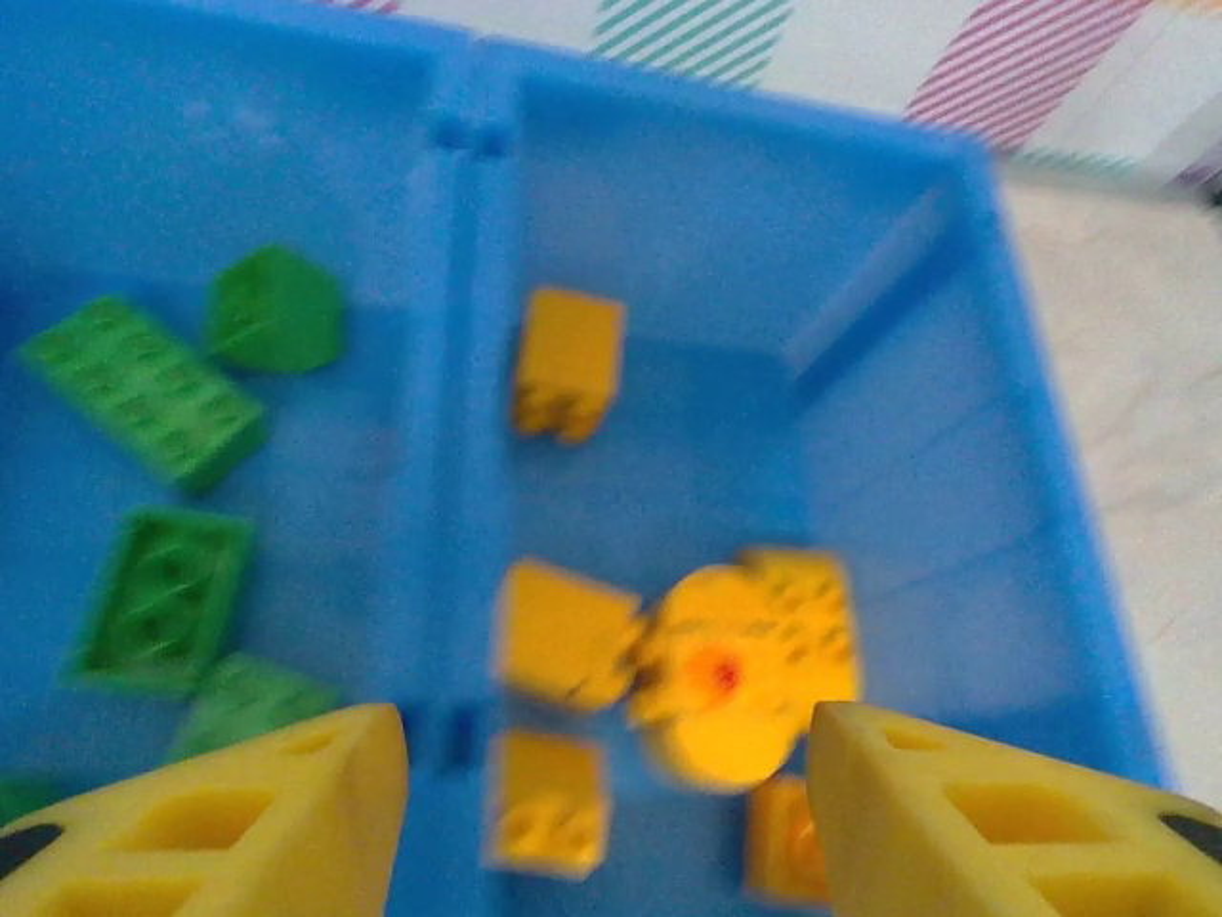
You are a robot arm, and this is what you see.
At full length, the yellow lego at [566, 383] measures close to 5 cm.
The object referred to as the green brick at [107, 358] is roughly 7 cm long.
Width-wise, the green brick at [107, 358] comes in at 3 cm.
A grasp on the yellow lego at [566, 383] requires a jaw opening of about 3 cm.
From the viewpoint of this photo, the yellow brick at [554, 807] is 20 cm away.
